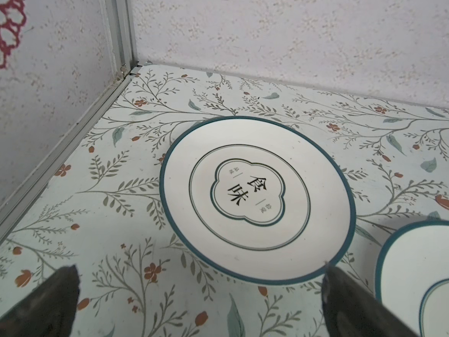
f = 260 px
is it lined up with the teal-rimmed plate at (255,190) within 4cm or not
No.
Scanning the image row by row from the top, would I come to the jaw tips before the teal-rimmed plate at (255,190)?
No.
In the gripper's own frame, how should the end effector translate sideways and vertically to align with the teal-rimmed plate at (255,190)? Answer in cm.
5.0cm to the right, 6.9cm down.
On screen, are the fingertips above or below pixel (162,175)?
Below.
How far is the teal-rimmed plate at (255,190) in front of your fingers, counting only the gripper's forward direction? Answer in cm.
13.3cm.
